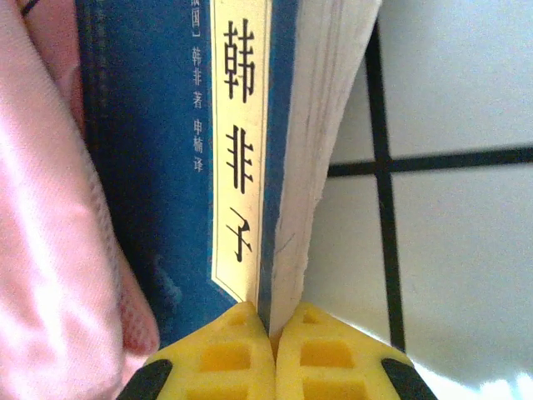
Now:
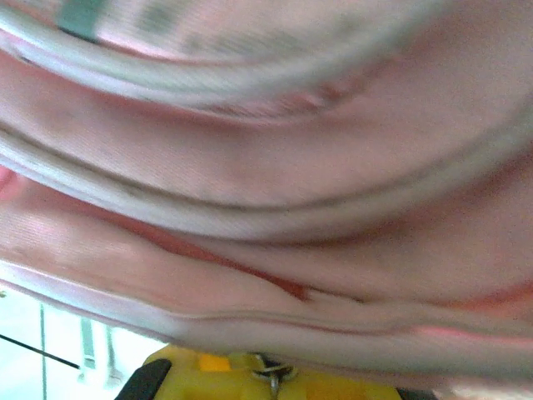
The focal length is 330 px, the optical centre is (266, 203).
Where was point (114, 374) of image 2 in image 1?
out of view
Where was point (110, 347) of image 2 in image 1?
out of view
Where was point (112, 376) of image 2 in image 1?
out of view
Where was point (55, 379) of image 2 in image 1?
out of view
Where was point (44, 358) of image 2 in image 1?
out of view
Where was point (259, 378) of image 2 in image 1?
on the gripper
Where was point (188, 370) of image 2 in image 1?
on the gripper
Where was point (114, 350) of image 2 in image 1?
out of view
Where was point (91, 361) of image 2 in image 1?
out of view
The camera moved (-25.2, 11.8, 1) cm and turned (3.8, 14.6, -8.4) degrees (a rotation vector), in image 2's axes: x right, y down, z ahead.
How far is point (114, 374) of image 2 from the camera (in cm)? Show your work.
Match in image 1: out of view, so can't triangulate
Estimated depth ≈ 24.2 cm
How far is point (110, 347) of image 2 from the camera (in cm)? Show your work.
Match in image 1: out of view, so can't triangulate
Estimated depth ≈ 24.2 cm
